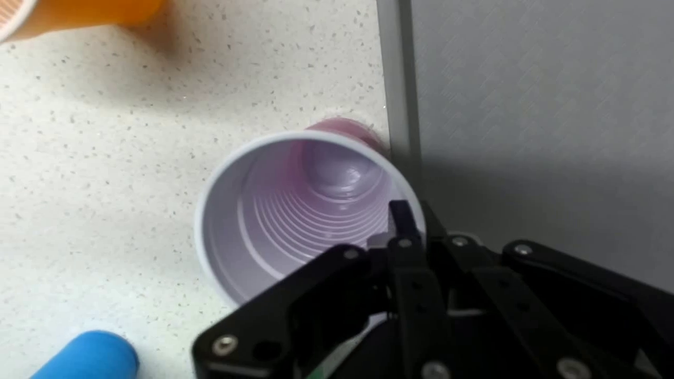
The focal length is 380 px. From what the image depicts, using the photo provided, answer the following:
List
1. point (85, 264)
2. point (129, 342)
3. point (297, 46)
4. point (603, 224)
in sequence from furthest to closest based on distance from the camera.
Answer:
point (129, 342)
point (85, 264)
point (603, 224)
point (297, 46)

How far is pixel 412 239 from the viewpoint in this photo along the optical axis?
12.6 cm

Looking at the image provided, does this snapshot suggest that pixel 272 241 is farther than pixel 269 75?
No

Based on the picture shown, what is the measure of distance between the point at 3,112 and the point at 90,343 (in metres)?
0.182

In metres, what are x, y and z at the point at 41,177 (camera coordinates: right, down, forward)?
(-0.210, -0.006, 0.270)

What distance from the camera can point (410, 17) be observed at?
22.4 centimetres

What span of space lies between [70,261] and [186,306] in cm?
9.2

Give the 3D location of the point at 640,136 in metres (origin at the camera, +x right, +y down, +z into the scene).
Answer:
(0.192, -0.031, 0.247)

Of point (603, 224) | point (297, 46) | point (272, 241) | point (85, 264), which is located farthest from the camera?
point (85, 264)

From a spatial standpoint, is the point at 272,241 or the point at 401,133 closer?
the point at 272,241

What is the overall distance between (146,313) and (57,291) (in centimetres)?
7.1

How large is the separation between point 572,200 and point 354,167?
0.497 feet

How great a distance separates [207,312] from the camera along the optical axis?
1.006ft

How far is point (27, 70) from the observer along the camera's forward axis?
245 millimetres

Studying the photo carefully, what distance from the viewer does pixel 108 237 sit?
0.936ft

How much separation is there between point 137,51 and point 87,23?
68mm

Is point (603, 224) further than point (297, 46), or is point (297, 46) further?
point (603, 224)

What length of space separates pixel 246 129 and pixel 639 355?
224 mm

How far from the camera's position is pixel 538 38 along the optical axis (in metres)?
0.229

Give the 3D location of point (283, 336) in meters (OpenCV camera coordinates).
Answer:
(-0.013, 0.034, 0.086)

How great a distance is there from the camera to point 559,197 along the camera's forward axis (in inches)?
10.35

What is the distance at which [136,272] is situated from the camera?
296 millimetres

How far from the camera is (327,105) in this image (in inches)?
9.77
